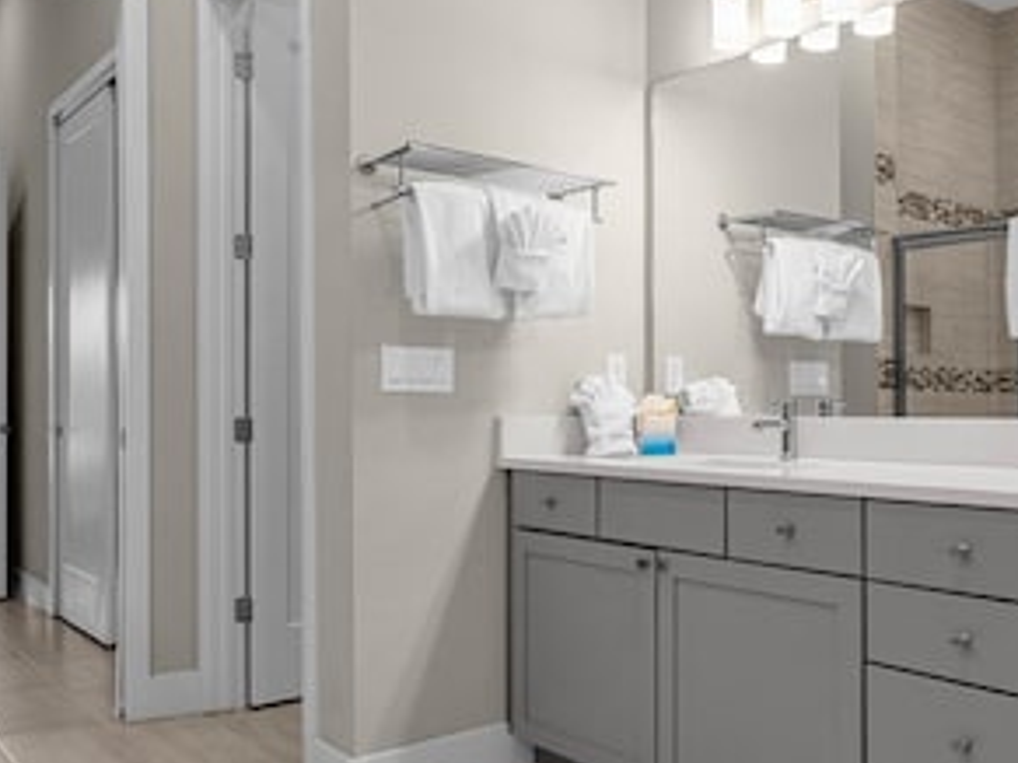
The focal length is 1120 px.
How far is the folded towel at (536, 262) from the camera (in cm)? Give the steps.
Edges: (540, 196), (540, 318)
Physical size ≈ 31.3 cm
Apparent size = 318 - 196 = 122 px
Distance from the camera = focal length · physical size / apparent size = 1120 · 31.3 / 122 = 287.3 cm
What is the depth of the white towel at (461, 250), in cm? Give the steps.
Edges: (455, 182), (455, 318)
Physical size ≈ 32.8 cm
Apparent size = 318 - 182 = 136 px
Distance from the camera = focal length · physical size / apparent size = 1120 · 32.8 / 136 = 270.1 cm
